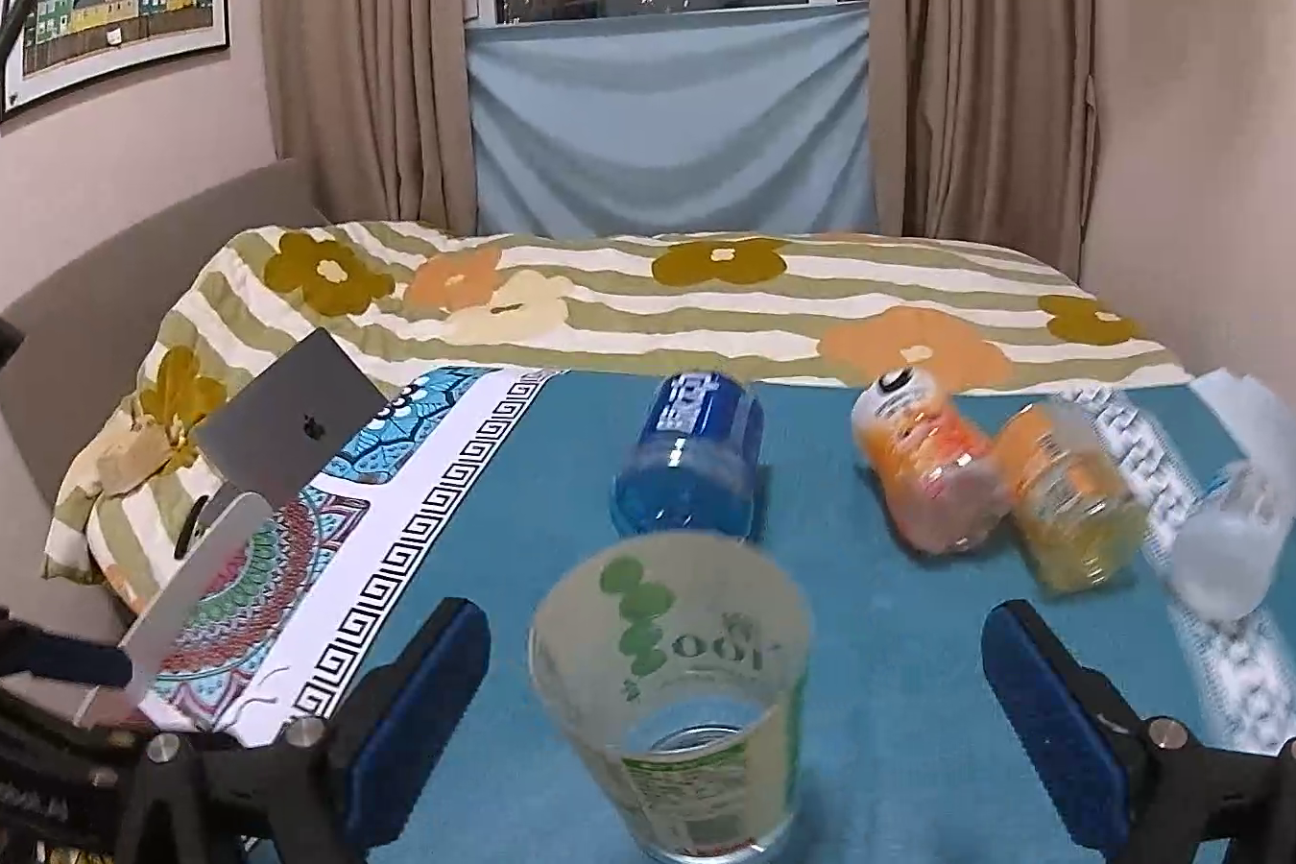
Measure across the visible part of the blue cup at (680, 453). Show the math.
Real size: about 6.1 cm
Edges: (631, 451), (759, 457)
Size in the image = sqrt((759 - 631)^2 + (457 - 451)^2) = 128 px
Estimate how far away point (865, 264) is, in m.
1.08
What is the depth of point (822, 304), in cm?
95.7
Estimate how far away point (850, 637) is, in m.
0.24
